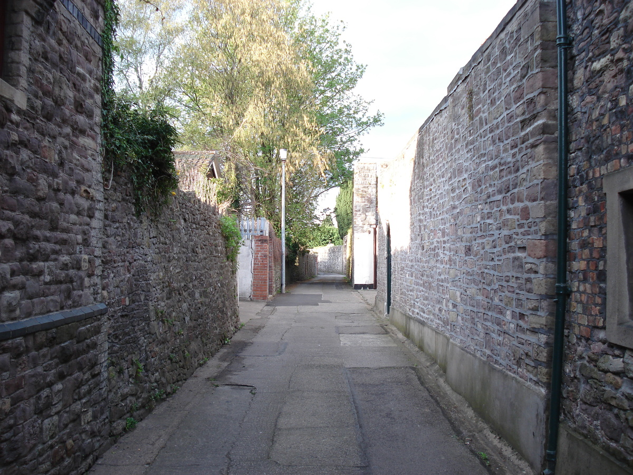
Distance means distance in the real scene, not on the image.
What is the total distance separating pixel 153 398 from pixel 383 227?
33.3 ft

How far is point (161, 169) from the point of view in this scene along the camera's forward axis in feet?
18.2

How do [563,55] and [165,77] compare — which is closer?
[563,55]

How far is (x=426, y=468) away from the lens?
4102mm

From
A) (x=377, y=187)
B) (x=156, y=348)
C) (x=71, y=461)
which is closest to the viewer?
(x=71, y=461)

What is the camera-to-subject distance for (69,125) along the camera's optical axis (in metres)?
3.83

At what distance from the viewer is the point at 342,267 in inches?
1906

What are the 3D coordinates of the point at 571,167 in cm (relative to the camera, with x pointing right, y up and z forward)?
(197, 54, 375)

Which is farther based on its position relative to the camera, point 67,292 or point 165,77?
point 165,77

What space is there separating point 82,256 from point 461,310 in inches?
182

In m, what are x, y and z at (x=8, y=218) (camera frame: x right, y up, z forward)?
(-1.95, 0.12, 3.06)

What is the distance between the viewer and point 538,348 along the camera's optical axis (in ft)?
13.2

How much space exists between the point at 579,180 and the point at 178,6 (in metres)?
20.4

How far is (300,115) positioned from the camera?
20547 millimetres

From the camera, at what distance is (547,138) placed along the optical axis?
4.02 m

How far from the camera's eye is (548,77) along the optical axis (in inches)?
159

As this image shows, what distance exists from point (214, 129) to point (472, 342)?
1762cm

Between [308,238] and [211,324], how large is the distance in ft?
60.3

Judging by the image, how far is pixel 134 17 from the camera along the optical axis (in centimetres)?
2069

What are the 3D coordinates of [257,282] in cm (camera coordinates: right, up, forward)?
(-218, -165, 1791)

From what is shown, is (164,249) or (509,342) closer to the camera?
(509,342)

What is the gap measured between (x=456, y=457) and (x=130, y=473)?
2803mm

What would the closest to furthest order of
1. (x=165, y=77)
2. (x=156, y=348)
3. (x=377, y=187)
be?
1. (x=156, y=348)
2. (x=377, y=187)
3. (x=165, y=77)
